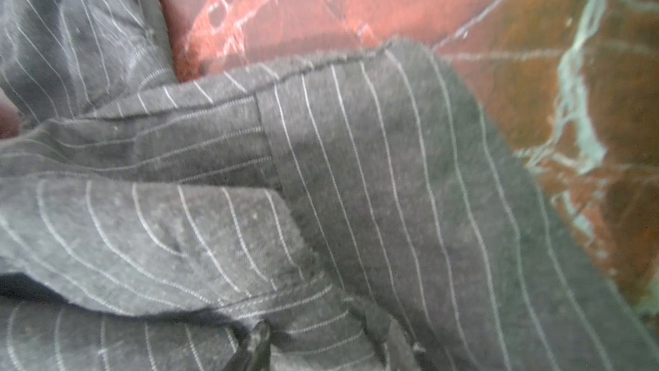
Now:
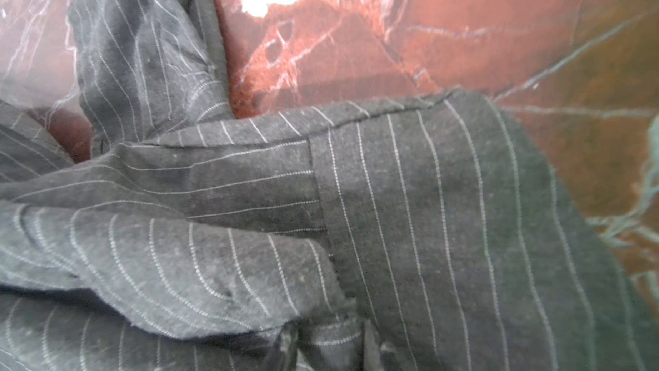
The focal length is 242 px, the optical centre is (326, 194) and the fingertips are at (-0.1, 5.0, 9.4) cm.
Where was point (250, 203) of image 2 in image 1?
[201, 168]
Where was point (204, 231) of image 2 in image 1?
[149, 185]
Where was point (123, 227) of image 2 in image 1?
[54, 185]
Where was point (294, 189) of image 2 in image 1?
[245, 148]
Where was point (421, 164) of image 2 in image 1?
[364, 108]
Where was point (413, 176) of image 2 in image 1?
[357, 121]
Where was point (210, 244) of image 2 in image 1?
[155, 193]
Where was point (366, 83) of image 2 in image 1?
[312, 42]
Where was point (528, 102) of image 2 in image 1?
[460, 49]
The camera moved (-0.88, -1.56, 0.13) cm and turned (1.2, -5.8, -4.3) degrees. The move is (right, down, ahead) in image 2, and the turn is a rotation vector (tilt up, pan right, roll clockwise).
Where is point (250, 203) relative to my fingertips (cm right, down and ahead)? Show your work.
Match in image 1: (201, 168)
Lens distortion: small
With the camera's turn undone = (201, 168) rotated by (-1.2, 5.8, 4.3) degrees = (233, 166)
Disparity in y = 166 - 203 = -37 px
Pixels from centre = 166 - 194 = -28 px
Depth = (focal length * move down - pixels from centre * move ahead) / disparity = (242 * (-1.56) - (-28) * 0.13) / (-37) = (-377.52 - (-3.64)) / (-37) = -373.88 / (-37) = 10.1 cm
Right of the camera = (x - centre x) * depth / focal length = (250 - 326) * 10.1 / 242 = -3.2 cm
Down from the camera = (y - centre y) * depth / focal length = (203 - 194) * 10.1 / 242 = 0.4 cm
From the fingertips = (right, down, depth) - fingertips = (-3.2, 0.4, 10.1) - (-0.1, 5.0, 9.4) = (-3.1, -4.6, 0.7) cm
Between the fingers? no
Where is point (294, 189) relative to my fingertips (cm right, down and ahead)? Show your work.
Match in image 1: (245, 148)
Lens distortion: small
With the camera's turn undone = (245, 148) rotated by (-1.2, 5.8, 4.3) degrees = (275, 150)
Disparity in y = 150 - 189 = -39 px
Pixels from centre = 150 - 194 = -44 px
Depth = (focal length * move down - pixels from centre * move ahead) / disparity = (242 * (-1.56) - (-44) * 0.13) / (-39) = (-377.52 - (-5.72)) / (-39) = -371.8 / (-39) = 9.5 cm
Right of the camera = (x - centre x) * depth / focal length = (294 - 326) * 9.5 / 242 = -1.3 cm
Down from the camera = (y - centre y) * depth / focal length = (189 - 194) * 9.5 / 242 = -0.2 cm
From the fingertips = (right, down, depth) - fingertips = (-1.3, -0.2, 9.5) - (-0.1, 5.0, 9.4) = (-1.2, -5.2, 0.1) cm
Between the fingers? no
